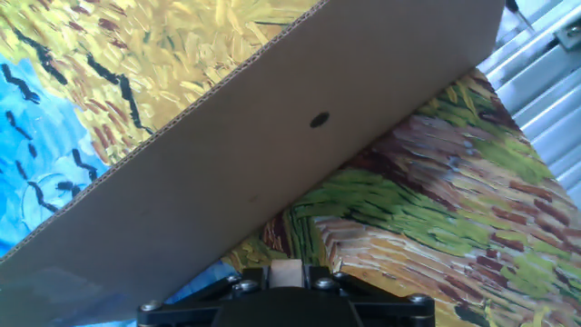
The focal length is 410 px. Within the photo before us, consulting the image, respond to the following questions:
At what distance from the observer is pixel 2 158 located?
0.548m

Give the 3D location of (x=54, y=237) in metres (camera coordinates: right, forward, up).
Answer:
(-0.177, 0.306, -0.058)

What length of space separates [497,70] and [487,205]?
17.1 cm

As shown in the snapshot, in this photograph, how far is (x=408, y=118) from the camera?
519 mm

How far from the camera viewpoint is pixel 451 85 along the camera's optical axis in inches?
20.29

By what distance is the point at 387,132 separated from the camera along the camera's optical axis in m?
0.521

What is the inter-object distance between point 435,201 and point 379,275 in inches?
4.73

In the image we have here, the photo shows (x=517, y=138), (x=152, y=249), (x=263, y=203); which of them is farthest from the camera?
(x=517, y=138)

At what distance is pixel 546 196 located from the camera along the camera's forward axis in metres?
0.521

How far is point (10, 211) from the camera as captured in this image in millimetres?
552

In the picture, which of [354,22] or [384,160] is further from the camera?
[384,160]

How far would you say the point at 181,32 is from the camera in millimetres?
528

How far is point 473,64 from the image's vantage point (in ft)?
1.667

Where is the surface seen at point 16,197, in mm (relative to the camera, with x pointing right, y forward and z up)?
(-370, 550, -51)

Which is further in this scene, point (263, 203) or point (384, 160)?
point (384, 160)

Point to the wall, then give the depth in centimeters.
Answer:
(271, 163), 41.3 centimeters

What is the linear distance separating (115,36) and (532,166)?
1.825 ft

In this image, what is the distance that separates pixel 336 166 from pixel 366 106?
0.110 metres
